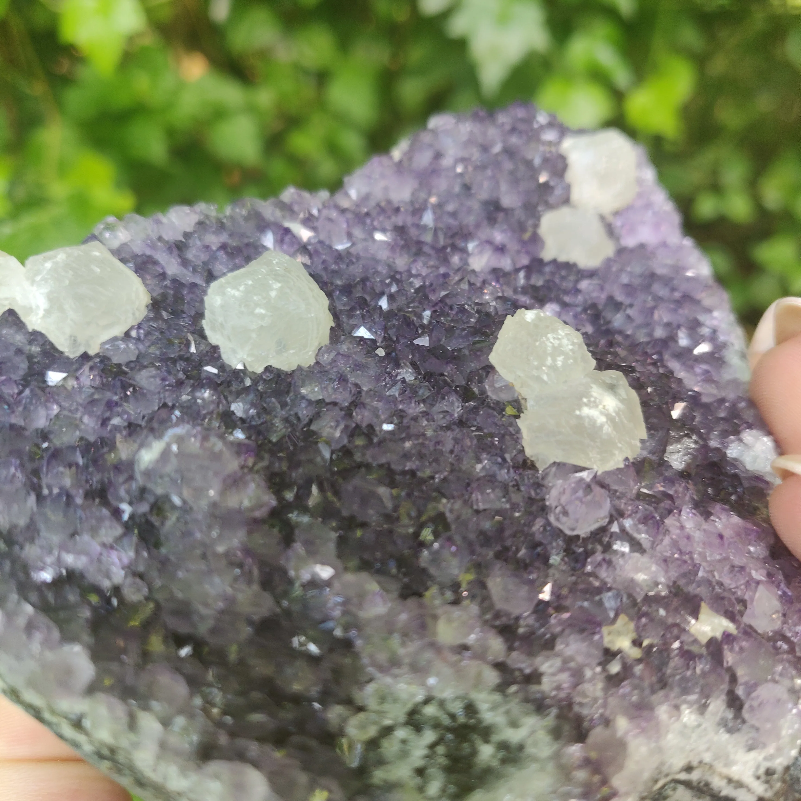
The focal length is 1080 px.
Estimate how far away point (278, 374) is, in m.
0.235
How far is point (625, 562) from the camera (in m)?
0.235
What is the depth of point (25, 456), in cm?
22.6
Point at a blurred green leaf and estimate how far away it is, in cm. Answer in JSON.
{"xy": [662, 98], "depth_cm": 49.4}
